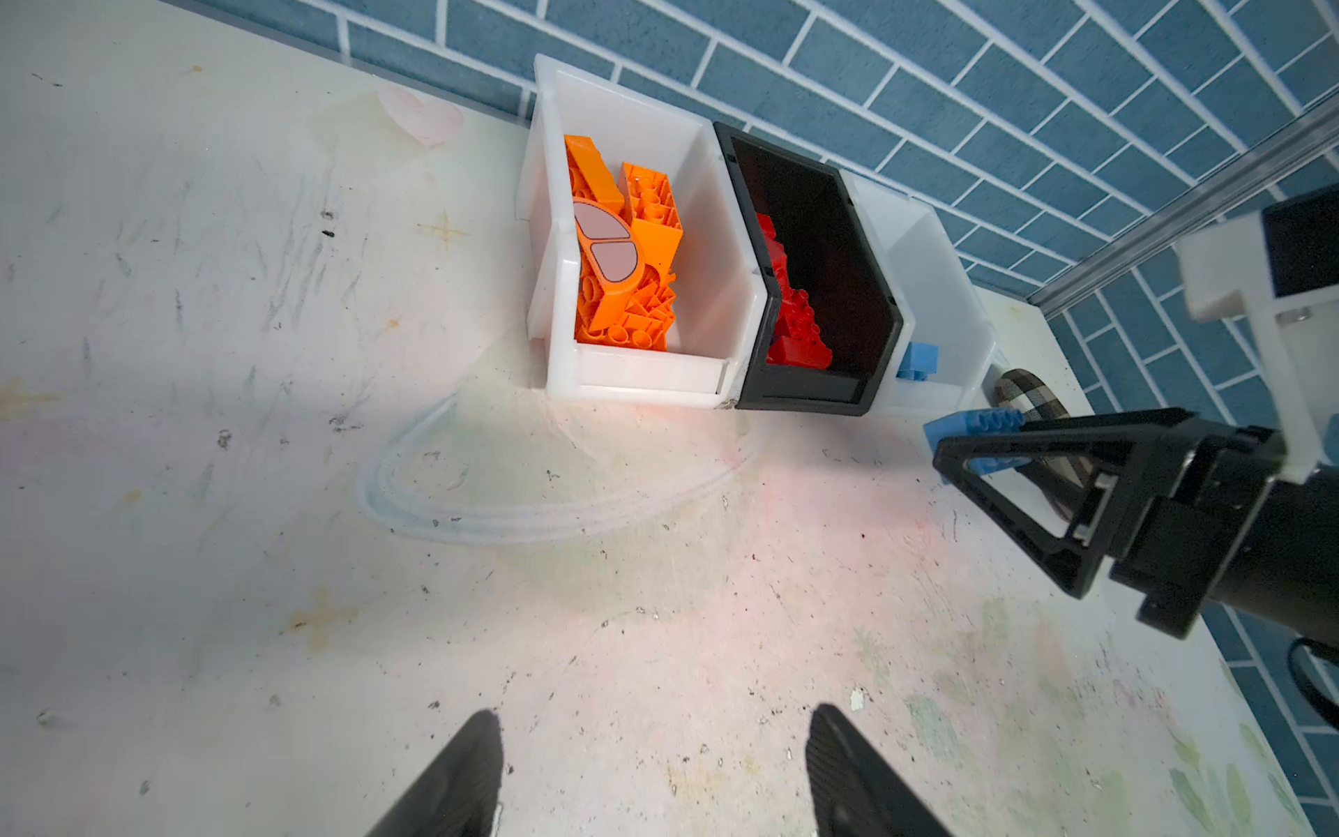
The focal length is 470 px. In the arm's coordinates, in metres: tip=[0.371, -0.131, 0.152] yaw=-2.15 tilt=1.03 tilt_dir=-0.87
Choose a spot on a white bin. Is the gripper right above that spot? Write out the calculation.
White bin: pixel (644, 132)
Spot straight below the gripper: (518, 718)
Gap right in the picture ~ 0.025 m
Gap up in the picture ~ 0.318 m
Picture right, in the arm's axes = (cos(yaw), sin(yaw)) = (cos(-2.15), sin(-2.15)) = (-0.547, -0.837)
Picture up, in the arm's axes = (-sin(yaw), cos(yaw)) = (0.837, -0.547)
Move = gap right * picture right + gap up * picture up = 0.025 * (-0.547, -0.837) + 0.318 * (0.837, -0.547) = (0.252, -0.195) m
Goal = tip + move = (0.371, -0.131) + (0.252, -0.195) = (0.623, -0.326) m
Length of the move = sqrt(0.252**2 + (-0.195)**2) = 0.319 m
Lined up (within 0.02 m)? 0.319 >= 0.02, so no
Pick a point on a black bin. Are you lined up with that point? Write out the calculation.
Black bin: pixel (788, 187)
Spot straight below the gripper: (518, 718)
Gap right in the picture ~ 0.152 m
Gap up in the picture ~ 0.345 m
Picture right, in the arm's axes = (cos(yaw), sin(yaw)) = (cos(-2.15), sin(-2.15)) = (-0.547, -0.837)
Picture up, in the arm's axes = (-sin(yaw), cos(yaw)) = (0.837, -0.547)
Move = gap right * picture right + gap up * picture up = 0.152 * (-0.547, -0.837) + 0.345 * (0.837, -0.547) = (0.206, -0.316) m
Goal = tip + move = (0.371, -0.131) + (0.206, -0.316) = (0.577, -0.447) m
Length of the move = sqrt(0.206**2 + (-0.316)**2) = 0.377 m
Lined up (within 0.02 m)? 0.377 >= 0.02, so no
